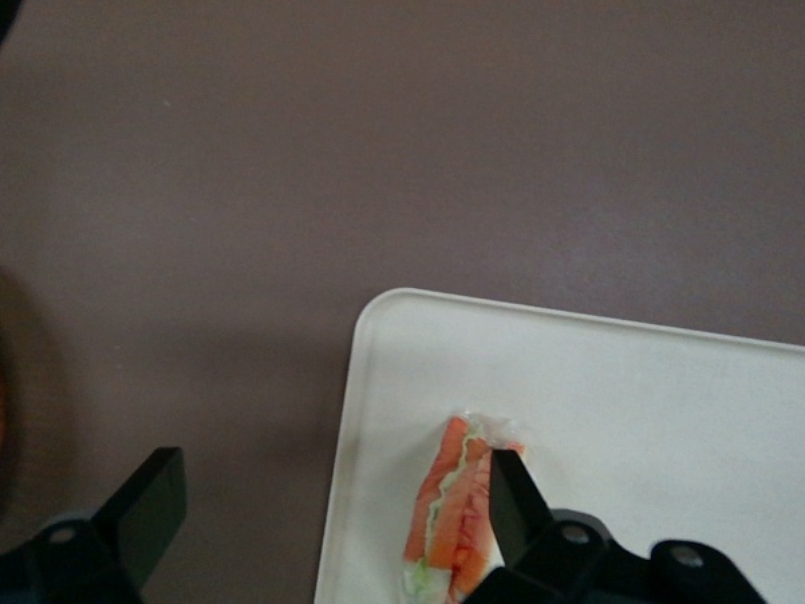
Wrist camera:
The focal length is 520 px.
Q: Point to the wrapped sandwich.
A: (x=448, y=509)
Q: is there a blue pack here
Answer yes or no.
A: No.
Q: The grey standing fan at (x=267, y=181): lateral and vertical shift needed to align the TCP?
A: Grey standing fan not found.
